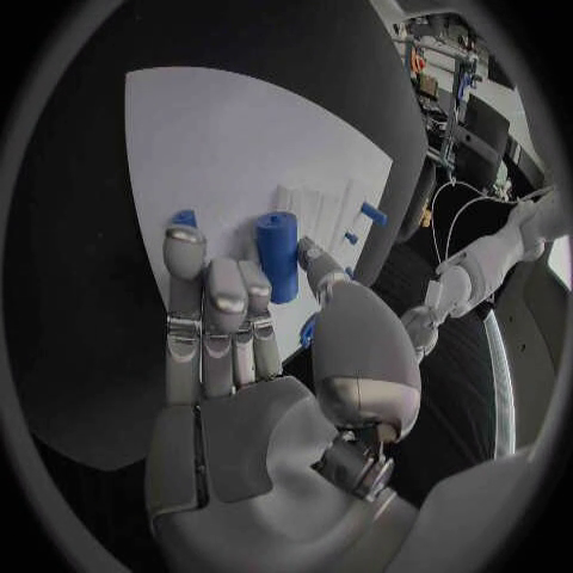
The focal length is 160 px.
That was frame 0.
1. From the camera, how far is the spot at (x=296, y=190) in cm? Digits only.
14.3
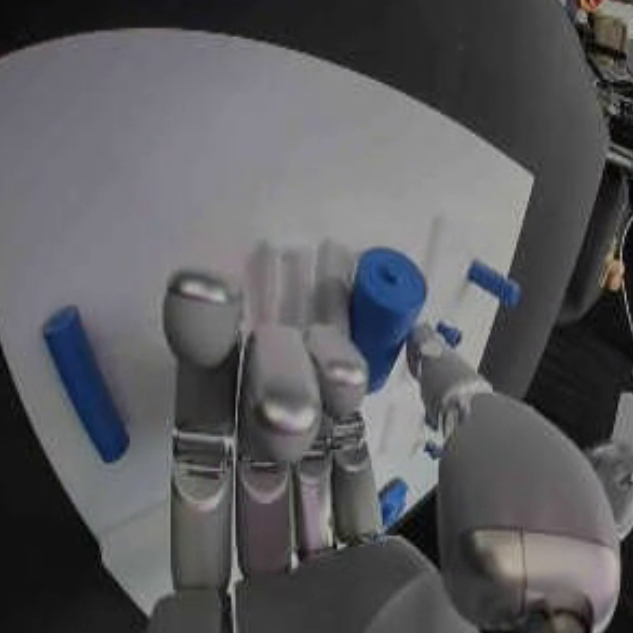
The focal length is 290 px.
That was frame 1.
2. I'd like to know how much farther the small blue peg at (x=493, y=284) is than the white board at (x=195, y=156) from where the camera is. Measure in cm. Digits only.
9.0
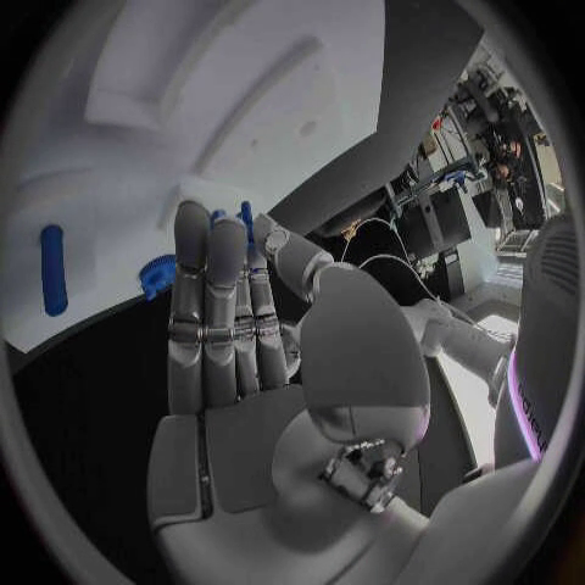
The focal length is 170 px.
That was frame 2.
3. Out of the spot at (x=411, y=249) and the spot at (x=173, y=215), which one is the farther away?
spot at (x=411, y=249)
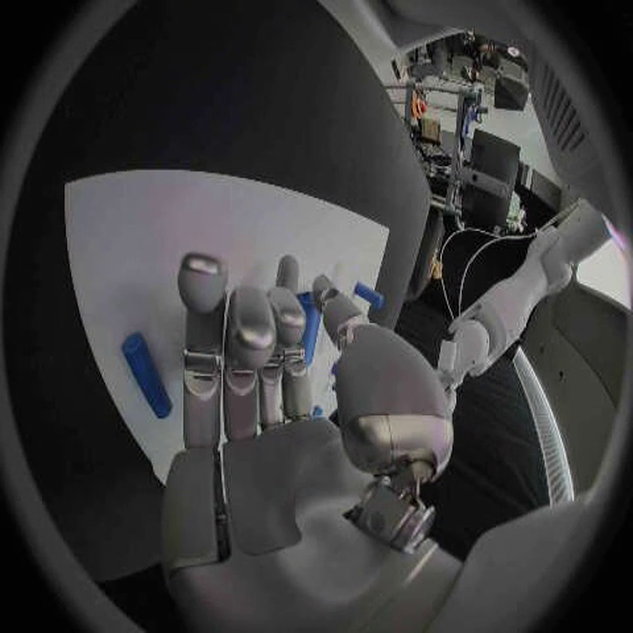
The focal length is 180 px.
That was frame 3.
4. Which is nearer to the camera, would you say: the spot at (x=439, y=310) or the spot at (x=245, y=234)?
spot at (x=245, y=234)
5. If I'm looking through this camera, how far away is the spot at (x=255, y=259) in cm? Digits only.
12.5
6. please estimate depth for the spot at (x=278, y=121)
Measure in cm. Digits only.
9.7
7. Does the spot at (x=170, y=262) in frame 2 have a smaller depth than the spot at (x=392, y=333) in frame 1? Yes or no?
No
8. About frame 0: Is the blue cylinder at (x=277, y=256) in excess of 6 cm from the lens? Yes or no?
Yes
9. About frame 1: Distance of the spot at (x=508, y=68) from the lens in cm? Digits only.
16.7
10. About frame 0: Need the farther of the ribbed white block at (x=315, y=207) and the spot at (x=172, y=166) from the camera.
ribbed white block at (x=315, y=207)
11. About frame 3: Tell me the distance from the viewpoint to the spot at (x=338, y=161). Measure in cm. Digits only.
15.3
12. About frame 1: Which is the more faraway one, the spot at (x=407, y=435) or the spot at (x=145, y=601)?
spot at (x=407, y=435)
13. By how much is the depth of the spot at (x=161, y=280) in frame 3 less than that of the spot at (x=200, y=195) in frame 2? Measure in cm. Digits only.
4.6
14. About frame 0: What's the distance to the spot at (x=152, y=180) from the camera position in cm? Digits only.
6.8
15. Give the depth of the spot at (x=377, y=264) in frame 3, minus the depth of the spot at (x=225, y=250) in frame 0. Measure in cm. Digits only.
17.5
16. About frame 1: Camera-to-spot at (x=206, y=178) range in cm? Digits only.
10.5
